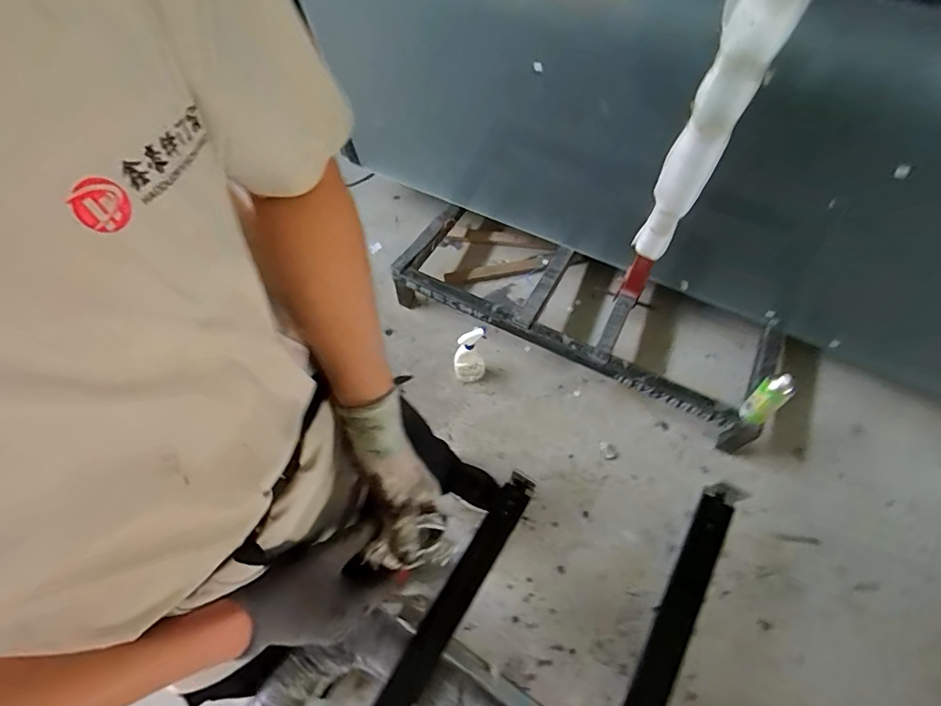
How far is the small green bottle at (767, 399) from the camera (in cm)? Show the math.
Endpoints: (743, 421), (791, 376)
Physical size ≈ 17.9 cm
Size in the image = sqrt((791 - 743)^2 + (421 - 376)^2) = 66 px
Focal length ≈ 480 px
Distance from the camera = focal length * physical size / size in the image = 480 * 17.9 / 66 = 130.2 cm
